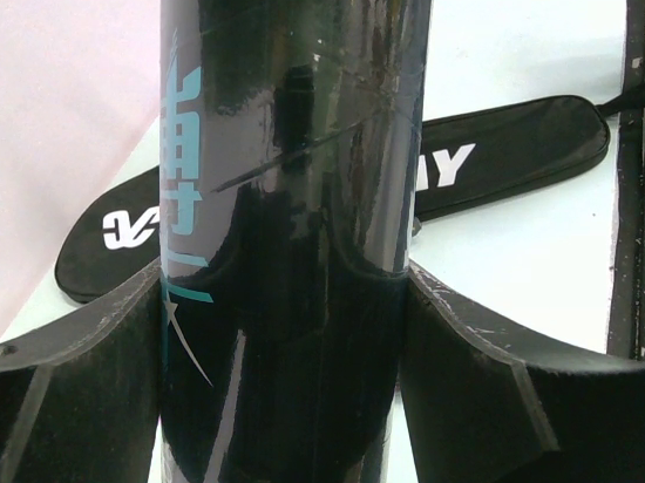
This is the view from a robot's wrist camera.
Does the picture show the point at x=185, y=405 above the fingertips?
nope
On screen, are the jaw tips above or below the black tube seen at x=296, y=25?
below
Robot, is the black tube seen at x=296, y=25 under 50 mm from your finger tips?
nope
